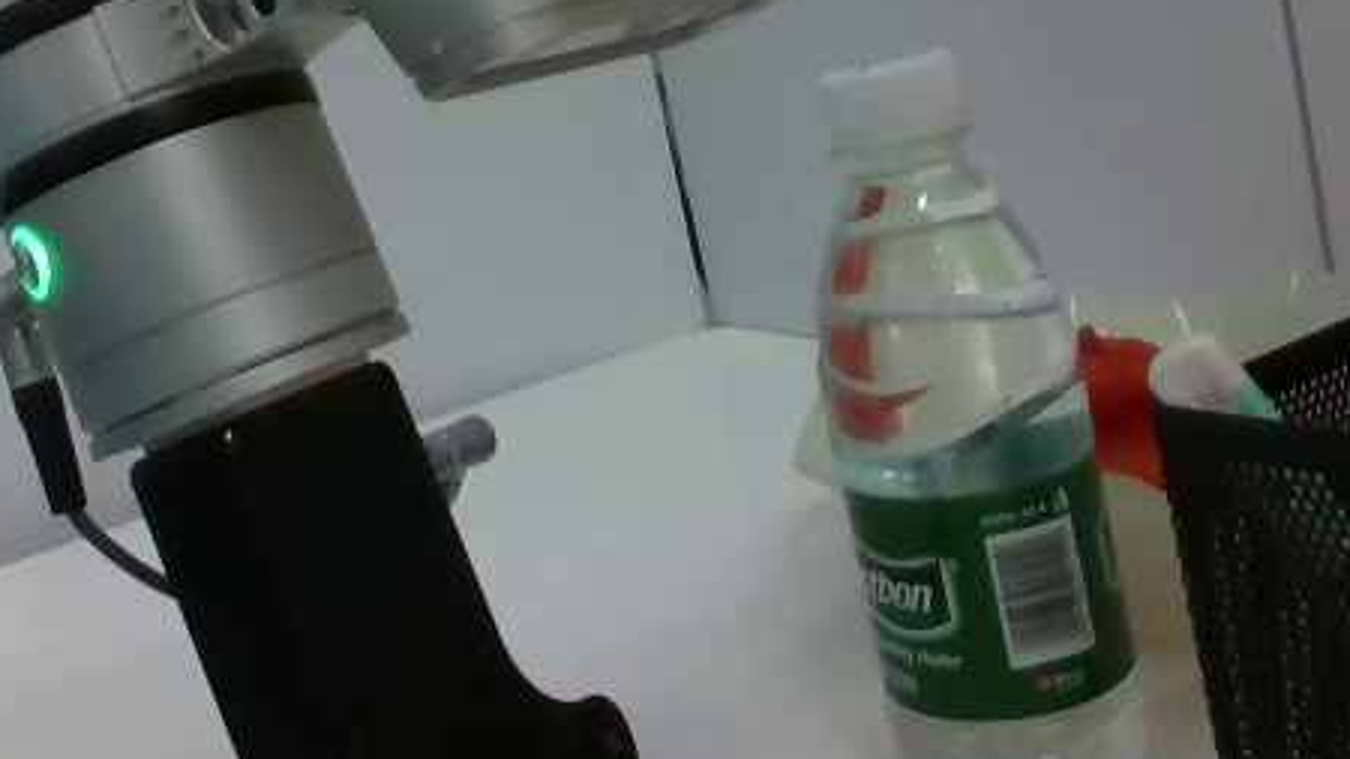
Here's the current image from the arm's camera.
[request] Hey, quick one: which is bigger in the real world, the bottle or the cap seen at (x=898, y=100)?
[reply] the bottle
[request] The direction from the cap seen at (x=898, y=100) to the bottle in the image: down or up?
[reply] down
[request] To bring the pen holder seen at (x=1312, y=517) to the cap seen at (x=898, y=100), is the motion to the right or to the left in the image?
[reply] left
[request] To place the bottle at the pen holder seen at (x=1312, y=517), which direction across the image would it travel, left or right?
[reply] right
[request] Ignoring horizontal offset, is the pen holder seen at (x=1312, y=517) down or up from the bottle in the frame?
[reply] down
